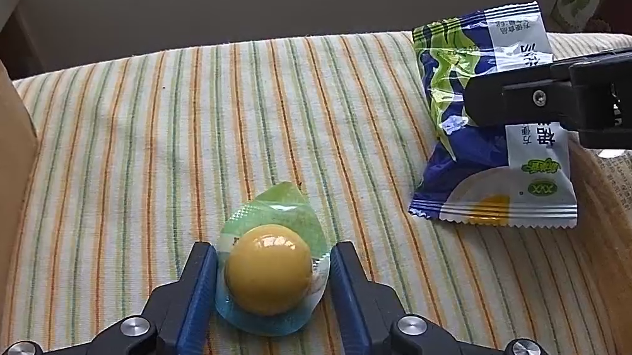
Say the depth of the yellow candy seen at (268, 270).
(A) 0.05 m (B) 0.10 m (C) 0.02 m
B
teleop here, will the yellow candy seen at (268, 270) fit between the pads at 0.055 m open?
(A) Yes (B) No
A
